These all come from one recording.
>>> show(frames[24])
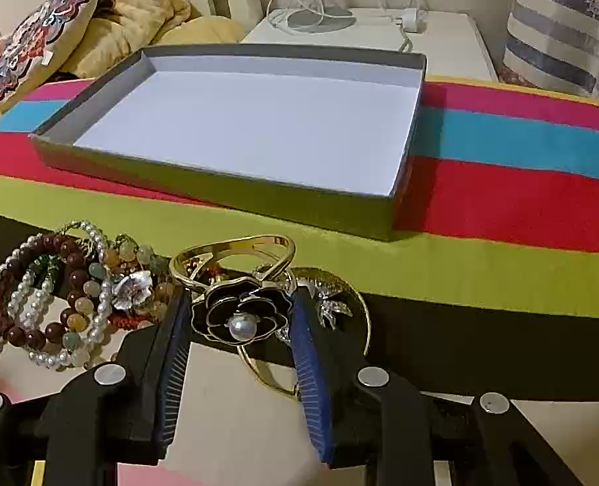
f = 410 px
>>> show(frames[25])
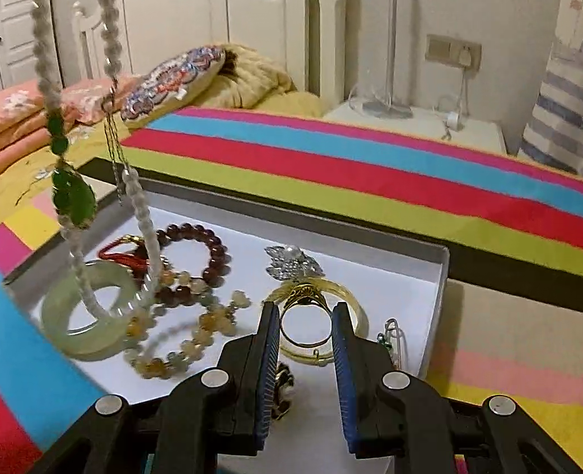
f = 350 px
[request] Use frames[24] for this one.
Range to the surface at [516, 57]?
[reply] 23.1 in or so.
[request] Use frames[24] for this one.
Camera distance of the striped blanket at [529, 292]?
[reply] Estimated at 7.3 in.
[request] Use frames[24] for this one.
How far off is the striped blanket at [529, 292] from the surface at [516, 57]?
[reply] Estimated: 23.3 in.
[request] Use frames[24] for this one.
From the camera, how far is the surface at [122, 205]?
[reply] I'd say 10.1 in.
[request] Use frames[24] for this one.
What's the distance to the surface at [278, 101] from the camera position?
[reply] I'd say 12.6 in.
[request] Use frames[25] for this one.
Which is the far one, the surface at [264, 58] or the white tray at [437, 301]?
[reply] The surface at [264, 58] is further.
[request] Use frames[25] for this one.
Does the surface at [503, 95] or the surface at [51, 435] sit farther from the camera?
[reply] The surface at [503, 95] is deeper.
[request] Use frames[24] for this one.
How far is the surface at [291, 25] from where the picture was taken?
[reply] Roughly 31.3 in from the viewpoint.
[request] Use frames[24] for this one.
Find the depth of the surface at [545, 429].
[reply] Estimated at 5.5 in.
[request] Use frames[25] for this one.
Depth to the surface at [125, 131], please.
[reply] Roughly 40.4 in from the viewpoint.
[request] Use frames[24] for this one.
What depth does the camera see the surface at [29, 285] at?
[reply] I'd estimate 8.3 in.
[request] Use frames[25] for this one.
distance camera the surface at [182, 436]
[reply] 2.4 in or so.
